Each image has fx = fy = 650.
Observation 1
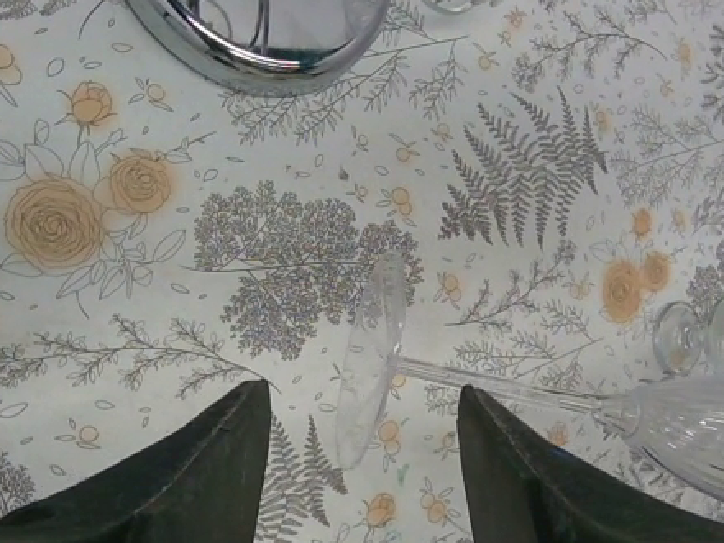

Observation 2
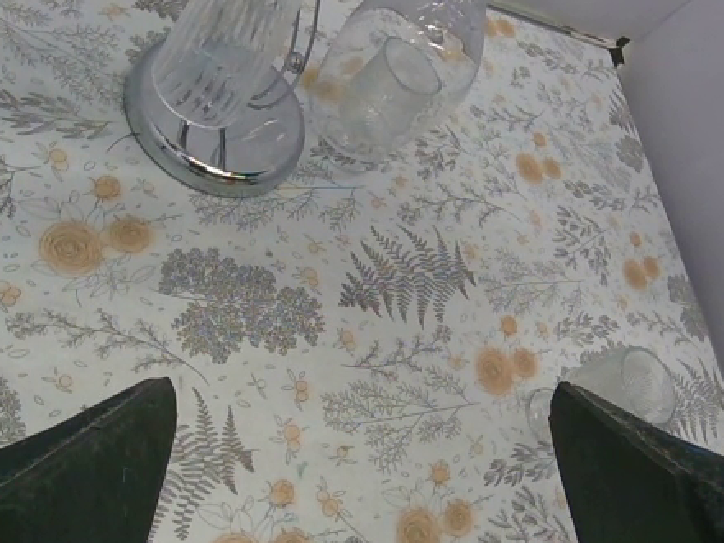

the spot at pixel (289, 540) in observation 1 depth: 322 mm
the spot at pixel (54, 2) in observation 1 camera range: 287 mm
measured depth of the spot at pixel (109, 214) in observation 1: 291 mm
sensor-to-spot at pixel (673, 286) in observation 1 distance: 488 mm
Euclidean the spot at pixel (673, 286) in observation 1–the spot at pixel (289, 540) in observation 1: 346 mm
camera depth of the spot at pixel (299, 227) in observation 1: 337 mm
